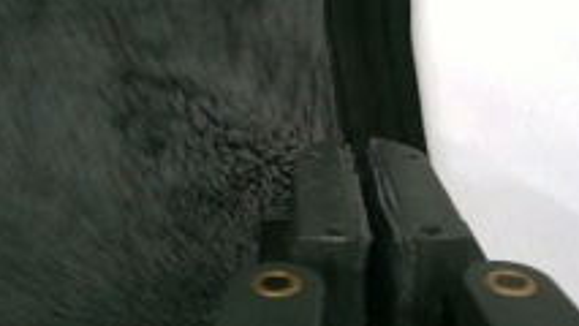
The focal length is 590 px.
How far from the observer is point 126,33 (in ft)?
0.502

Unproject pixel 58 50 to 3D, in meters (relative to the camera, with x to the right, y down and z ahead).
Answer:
(-0.060, -0.029, 0.154)

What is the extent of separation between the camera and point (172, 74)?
0.142m

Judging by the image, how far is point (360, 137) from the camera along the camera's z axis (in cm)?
12.4

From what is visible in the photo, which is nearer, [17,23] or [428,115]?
[428,115]

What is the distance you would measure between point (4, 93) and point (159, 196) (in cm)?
5.5

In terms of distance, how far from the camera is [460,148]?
0.137 m

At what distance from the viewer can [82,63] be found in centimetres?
15.1

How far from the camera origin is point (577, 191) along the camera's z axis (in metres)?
0.130

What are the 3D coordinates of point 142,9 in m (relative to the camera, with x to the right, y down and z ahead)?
(-0.039, -0.041, 0.157)

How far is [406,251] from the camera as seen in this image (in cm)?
7.4

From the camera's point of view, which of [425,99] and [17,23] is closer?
[425,99]

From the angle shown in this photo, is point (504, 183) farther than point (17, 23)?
No

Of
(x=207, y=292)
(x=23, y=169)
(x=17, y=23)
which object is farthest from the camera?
(x=17, y=23)

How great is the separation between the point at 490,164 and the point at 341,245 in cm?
7.2

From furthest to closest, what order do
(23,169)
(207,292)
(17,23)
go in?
(17,23)
(23,169)
(207,292)

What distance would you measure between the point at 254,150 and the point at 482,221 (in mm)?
52

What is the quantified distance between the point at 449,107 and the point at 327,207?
69mm

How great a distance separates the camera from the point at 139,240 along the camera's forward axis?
0.403ft

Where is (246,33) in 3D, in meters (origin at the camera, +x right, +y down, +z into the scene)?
(-0.011, -0.032, 0.146)

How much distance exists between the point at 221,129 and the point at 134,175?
2.2cm

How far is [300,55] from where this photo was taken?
13.9 cm

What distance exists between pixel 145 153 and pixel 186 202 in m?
0.017
